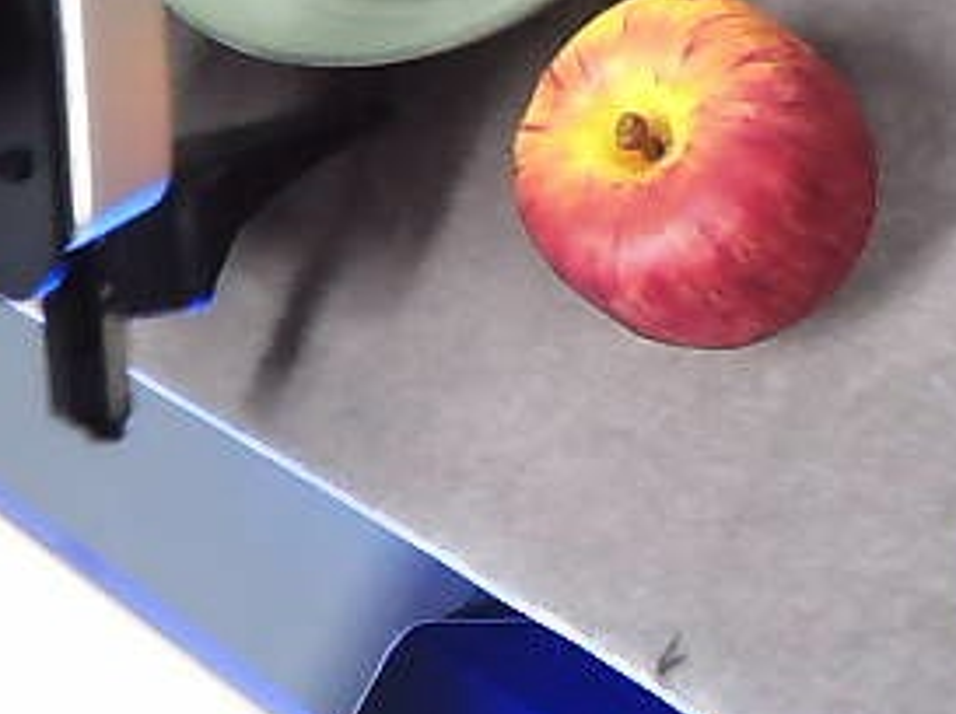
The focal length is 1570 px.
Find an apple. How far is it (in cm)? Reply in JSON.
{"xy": [695, 162], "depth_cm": 29.6}
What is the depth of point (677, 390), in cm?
35.4
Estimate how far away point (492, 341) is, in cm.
37.9
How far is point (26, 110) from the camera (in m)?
0.272
